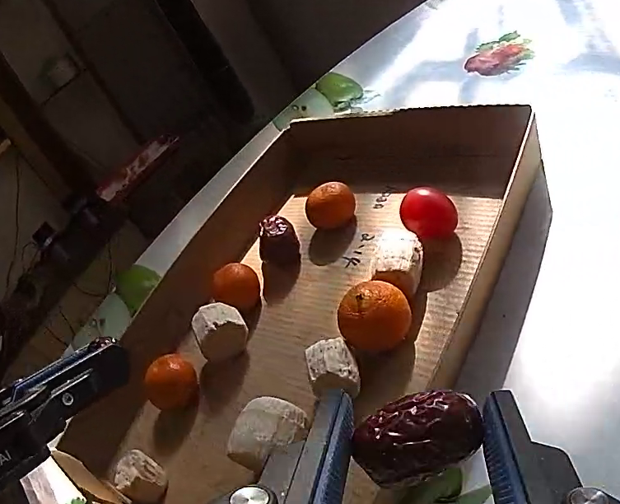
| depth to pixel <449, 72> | 16.8 in |
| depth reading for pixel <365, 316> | 9.0 in |
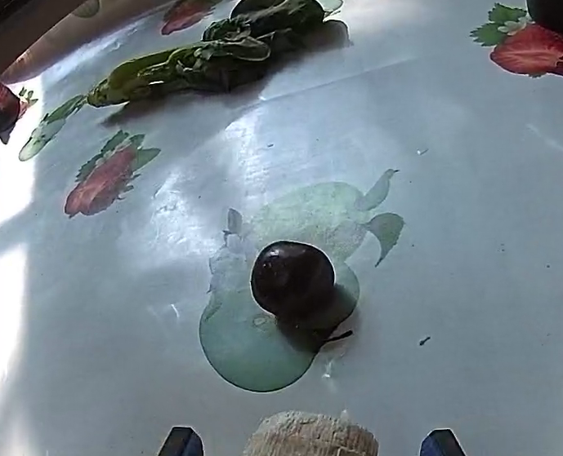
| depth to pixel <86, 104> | 17.0 in |
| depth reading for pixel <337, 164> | 8.4 in |
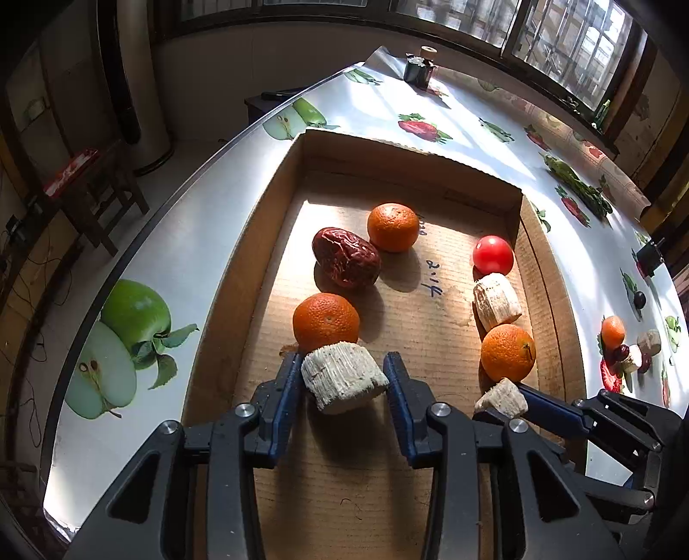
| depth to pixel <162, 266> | 5.2 in |
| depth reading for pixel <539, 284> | 6.4 in |
